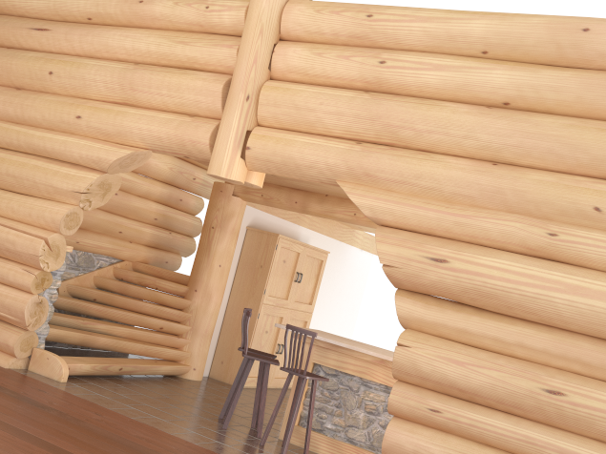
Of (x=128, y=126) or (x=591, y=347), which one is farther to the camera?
(x=128, y=126)

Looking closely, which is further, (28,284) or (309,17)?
(28,284)

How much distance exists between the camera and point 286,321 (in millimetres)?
13568

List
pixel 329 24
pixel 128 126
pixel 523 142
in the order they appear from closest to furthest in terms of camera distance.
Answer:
pixel 523 142 < pixel 329 24 < pixel 128 126

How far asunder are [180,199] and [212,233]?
1.41 meters

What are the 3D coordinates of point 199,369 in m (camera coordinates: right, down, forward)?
(-1.51, 2.09, 12.26)

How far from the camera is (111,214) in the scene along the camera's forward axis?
1217 centimetres

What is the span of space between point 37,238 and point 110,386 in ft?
6.46

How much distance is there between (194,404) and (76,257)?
9.95 ft

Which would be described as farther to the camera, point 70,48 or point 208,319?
point 208,319

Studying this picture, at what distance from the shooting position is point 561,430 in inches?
264

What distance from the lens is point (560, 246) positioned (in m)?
6.92

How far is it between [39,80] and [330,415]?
515 centimetres

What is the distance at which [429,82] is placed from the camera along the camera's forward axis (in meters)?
7.72

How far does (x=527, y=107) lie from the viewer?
7.38 metres

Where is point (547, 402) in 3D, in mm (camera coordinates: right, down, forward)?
(1895, 1373, 6676)

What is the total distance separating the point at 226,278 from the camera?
40.9 ft

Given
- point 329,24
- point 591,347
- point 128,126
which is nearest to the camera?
point 591,347

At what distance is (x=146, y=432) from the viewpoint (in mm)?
8004

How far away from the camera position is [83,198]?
9433 mm

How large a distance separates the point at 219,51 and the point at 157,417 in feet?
12.8

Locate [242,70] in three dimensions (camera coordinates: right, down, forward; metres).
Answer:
(-0.60, -1.55, 8.44)

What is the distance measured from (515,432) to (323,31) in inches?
162
